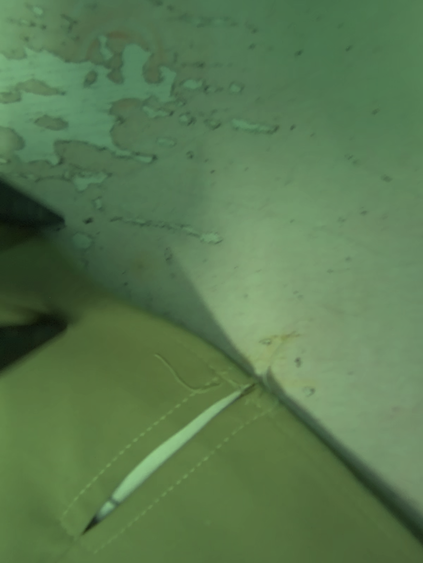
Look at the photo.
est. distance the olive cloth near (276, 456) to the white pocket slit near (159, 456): 0.040 metres
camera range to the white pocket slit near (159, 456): 0.090 metres
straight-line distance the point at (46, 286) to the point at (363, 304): 0.113 metres
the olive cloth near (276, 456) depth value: 0.090 metres
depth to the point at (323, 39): 0.086 metres
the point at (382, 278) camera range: 0.091 metres
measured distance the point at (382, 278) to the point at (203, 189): 0.070 metres
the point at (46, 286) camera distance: 0.090 metres
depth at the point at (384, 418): 0.093 metres
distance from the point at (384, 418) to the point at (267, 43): 0.145 metres
